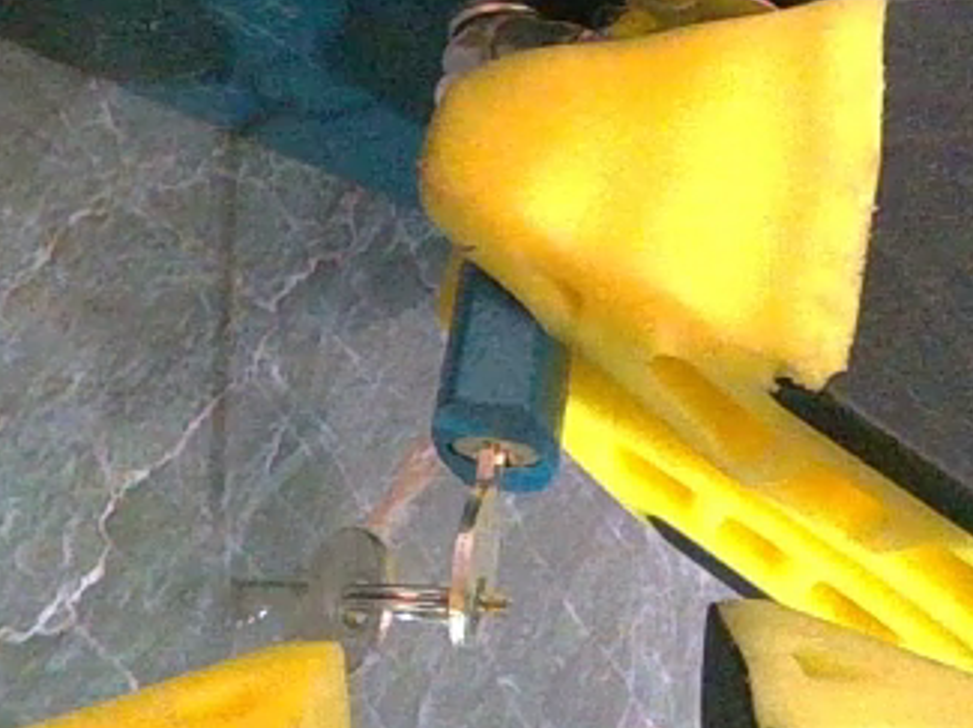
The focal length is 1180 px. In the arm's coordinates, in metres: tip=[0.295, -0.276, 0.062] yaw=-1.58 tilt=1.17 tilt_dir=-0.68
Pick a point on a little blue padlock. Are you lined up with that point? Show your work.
Little blue padlock: at (501, 384)
Going straight down, the gripper lands at: (123, 669)
Gap right in the image ≈ -0.003 m
Gap up in the image ≈ 0.022 m
Image right, in the arm's axes = (cos(yaw), sin(yaw)) = (cos(-1.58), sin(-1.58)) = (-0.009, -1.000)
Image up, in the arm's axes = (-sin(yaw), cos(yaw)) = (1.000, -0.009)
Move = gap right · image right + gap up · image up = -0.003 · (-0.009, -1.000) + 0.022 · (1.000, -0.009) = (0.022, 0.003) m
Target = tip + move = (0.295, -0.276) + (0.022, 0.003) = (0.317, -0.273) m
Distance to move = √(0.022² + 0.003²) = 0.022 m
Lined up (within 0.02 m)? 0.022 ≥ 0.02, so no
